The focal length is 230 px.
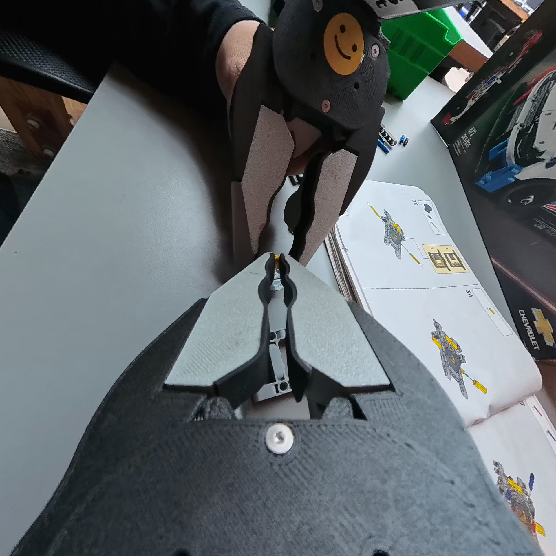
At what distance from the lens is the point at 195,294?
161 mm

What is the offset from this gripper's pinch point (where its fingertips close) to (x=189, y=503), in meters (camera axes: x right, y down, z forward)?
(-0.015, 0.054, -0.112)

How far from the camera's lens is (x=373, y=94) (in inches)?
5.59

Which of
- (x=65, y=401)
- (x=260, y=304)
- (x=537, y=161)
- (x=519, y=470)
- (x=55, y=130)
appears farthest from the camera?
(x=55, y=130)

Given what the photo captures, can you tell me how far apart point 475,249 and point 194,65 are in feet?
1.286

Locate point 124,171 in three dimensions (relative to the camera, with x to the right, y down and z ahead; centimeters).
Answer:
(-11.9, -8.3, 18.1)

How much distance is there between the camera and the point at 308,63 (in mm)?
123

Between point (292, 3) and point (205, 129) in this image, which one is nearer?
point (292, 3)

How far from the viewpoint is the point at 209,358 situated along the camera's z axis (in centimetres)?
7.2

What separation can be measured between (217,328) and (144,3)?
0.875 feet

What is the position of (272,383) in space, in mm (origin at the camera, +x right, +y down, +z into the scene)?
(-4, 67, 147)

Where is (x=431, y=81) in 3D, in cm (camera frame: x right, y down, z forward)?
(37.1, -47.5, 56.5)

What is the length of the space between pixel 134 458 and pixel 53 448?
107 mm

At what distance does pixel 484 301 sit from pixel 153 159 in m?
0.365

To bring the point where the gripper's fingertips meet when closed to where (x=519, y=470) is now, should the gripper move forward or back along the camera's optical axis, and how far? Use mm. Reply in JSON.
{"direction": "forward", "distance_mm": 38}

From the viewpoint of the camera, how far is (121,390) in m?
0.062

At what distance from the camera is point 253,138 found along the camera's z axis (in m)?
0.129

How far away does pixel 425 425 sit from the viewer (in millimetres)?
56

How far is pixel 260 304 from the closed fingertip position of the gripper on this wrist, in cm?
6.4

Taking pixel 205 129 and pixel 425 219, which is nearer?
pixel 205 129

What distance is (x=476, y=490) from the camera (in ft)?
0.151

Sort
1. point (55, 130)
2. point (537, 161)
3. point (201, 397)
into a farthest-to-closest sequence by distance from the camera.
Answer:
point (55, 130) → point (537, 161) → point (201, 397)

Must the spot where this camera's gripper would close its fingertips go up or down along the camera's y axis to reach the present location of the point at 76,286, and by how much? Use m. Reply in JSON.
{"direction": "down", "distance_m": 0.019}

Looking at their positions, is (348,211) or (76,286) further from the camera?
(348,211)

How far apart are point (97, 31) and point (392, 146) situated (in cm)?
36.7

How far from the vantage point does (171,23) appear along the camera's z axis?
18.7 centimetres

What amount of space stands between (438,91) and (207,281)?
727 millimetres
